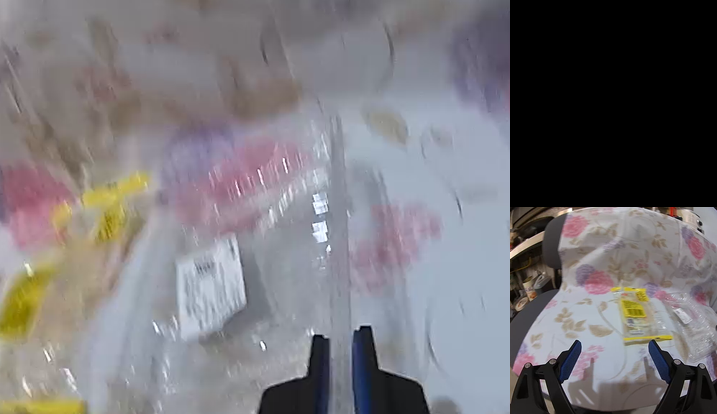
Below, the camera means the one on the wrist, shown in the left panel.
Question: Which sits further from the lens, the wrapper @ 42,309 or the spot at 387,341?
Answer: The wrapper @ 42,309.

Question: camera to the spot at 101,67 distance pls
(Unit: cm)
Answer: 33.8cm.

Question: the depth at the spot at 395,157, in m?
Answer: 0.287m.

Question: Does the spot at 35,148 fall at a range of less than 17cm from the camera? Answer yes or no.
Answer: No.

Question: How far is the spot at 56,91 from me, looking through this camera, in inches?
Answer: 13.9in.

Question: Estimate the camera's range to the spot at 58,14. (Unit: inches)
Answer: 12.3in.

